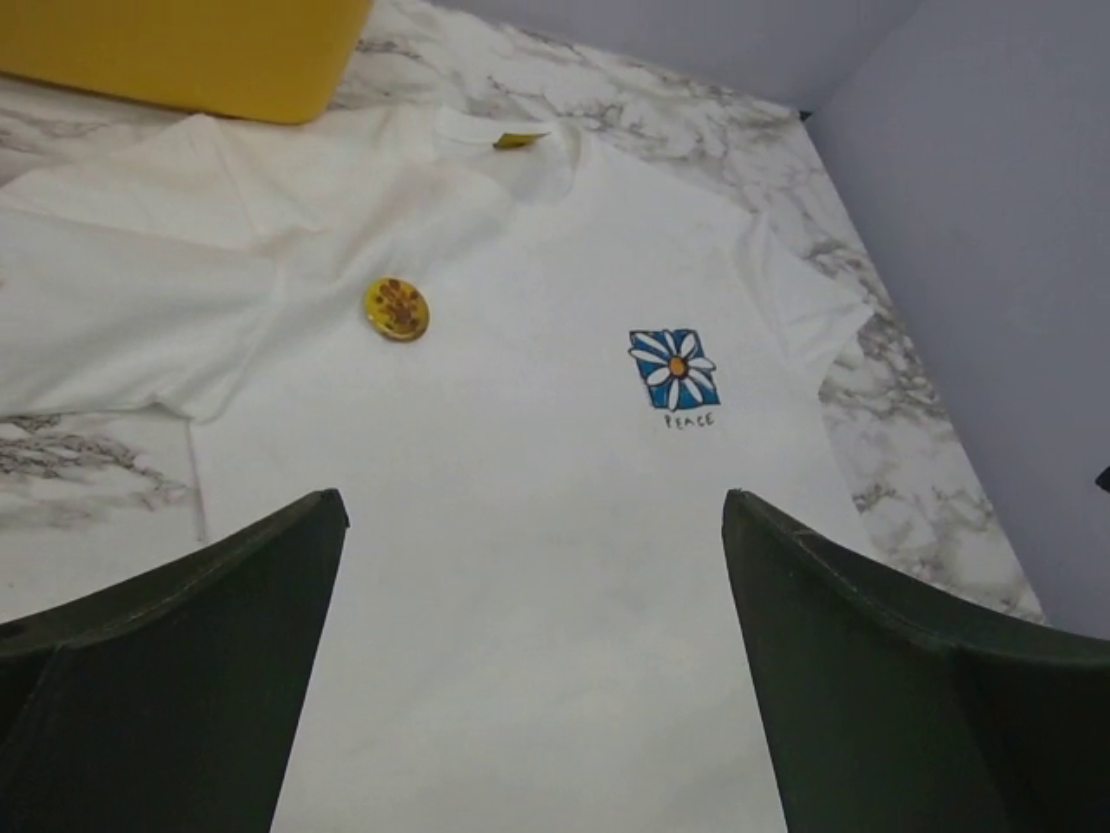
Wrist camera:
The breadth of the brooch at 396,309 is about 4.2 centimetres.
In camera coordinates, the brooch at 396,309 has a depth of 43.1 centimetres.
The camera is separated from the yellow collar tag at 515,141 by 55.6 centimetres.
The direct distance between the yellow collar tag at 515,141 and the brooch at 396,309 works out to 21.4 centimetres.
